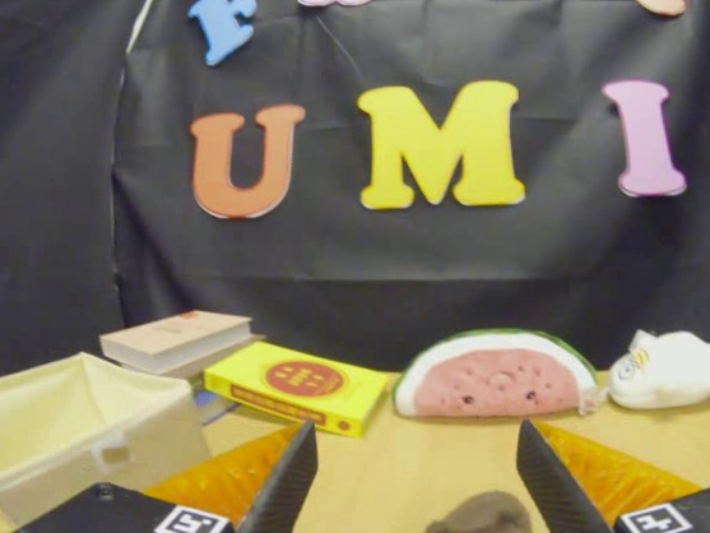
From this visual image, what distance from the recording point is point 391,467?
453 mm

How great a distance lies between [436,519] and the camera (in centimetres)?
33.5

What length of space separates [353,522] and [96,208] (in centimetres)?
112.7

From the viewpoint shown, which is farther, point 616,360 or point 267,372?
point 616,360

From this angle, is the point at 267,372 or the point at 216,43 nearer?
the point at 267,372

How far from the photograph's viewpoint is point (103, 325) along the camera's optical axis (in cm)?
105.5

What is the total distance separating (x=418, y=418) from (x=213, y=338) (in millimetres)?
417

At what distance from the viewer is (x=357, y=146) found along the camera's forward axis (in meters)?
0.905

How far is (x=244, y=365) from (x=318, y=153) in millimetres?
572

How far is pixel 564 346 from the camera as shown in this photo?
0.533m

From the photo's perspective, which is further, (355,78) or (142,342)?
(355,78)

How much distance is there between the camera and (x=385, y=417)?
0.598 m

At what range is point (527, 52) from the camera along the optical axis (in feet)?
2.517

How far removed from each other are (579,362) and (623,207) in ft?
1.475

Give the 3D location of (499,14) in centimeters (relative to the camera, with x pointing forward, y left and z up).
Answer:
(76.4, -31.7, 69.7)

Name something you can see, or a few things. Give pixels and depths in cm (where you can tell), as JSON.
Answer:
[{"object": "white plush toy", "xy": [668, 370], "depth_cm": 44.1}, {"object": "wooden table", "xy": [393, 491], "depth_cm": 39.8}, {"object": "watermelon-slice plush", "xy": [497, 372], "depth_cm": 54.2}, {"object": "yellow book", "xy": [295, 386], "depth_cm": 60.2}, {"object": "cream fabric storage box", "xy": [63, 430]}]

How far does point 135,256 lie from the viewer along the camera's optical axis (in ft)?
3.603

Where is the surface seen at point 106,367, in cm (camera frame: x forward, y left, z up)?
(39.1, 29.0, -13.4)
